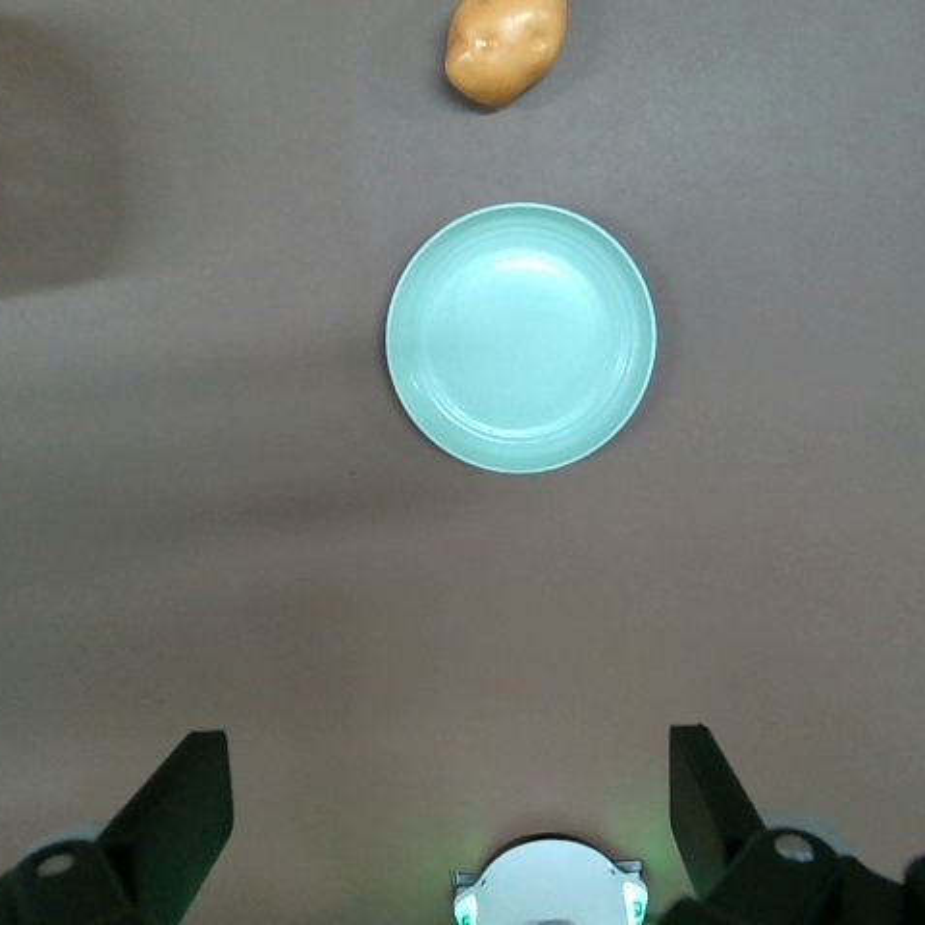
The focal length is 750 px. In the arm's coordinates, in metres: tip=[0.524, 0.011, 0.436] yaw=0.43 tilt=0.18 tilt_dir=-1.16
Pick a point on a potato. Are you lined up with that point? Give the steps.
Potato: at (505, 43)
Where the gripper would land: (493, 364)
Gap right in the picture ≈ 0.014 m
Gap up in the picture ≈ 0.209 m
Picture right, in the arm's axes = (cos(yaw), sin(yaw)) = (cos(0.43), sin(0.43)) = (0.909, 0.417)
Picture up, in the arm's axes = (-sin(yaw), cos(yaw)) = (-0.417, 0.909)
Move = gap right × picture right + gap up × picture up = 0.014 × (0.909, 0.417) + 0.209 × (-0.417, 0.909) = (-0.074, 0.196) m
New position = tip + move = (0.524, 0.011) + (-0.074, 0.196) = (0.450, 0.207) m
Distance to move = √((-0.074)² + 0.196²) = 0.210 m
Lined up (within 0.02 m)? 0.210 ≥ 0.02, so no
